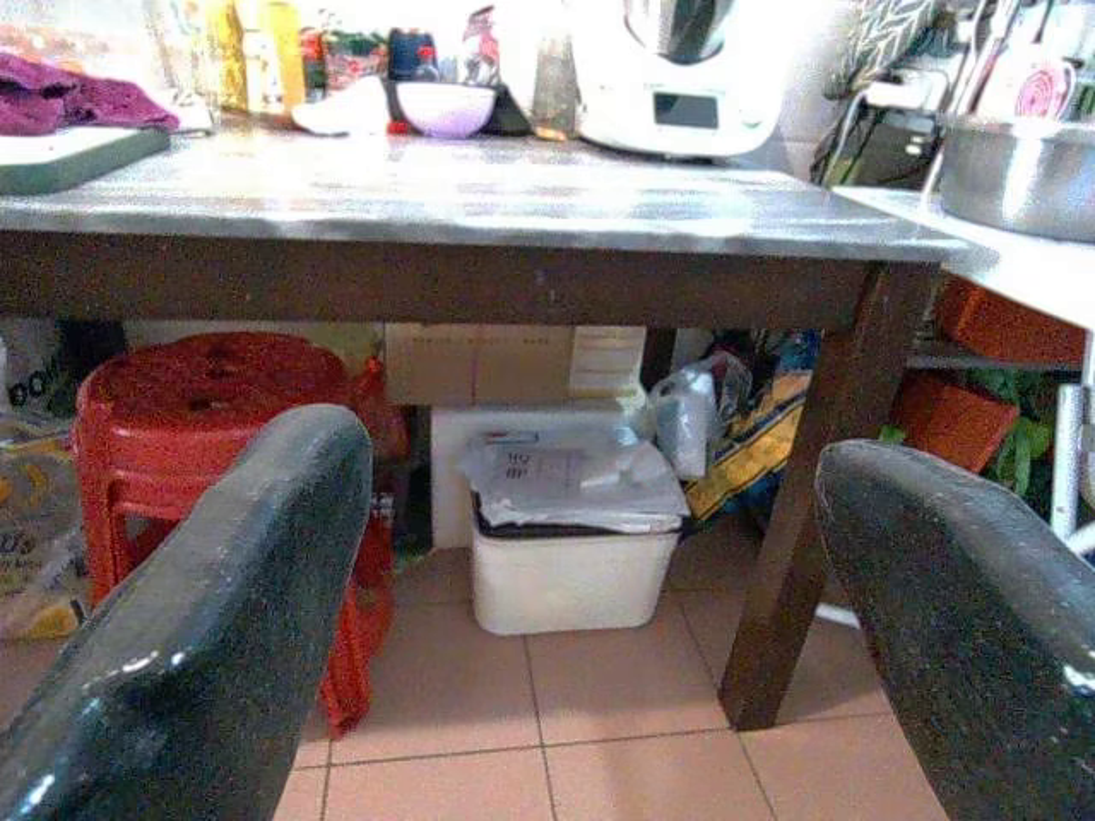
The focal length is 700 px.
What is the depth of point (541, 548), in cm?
97.3
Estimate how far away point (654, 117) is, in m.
0.893
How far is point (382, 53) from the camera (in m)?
0.958
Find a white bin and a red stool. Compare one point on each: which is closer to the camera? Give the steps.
White bin: pixel (560, 582), depth ≈ 101.7 cm
Red stool: pixel (168, 411), depth ≈ 74.3 cm
Comparison: 74.3 < 101.7
Closer to the camera: red stool
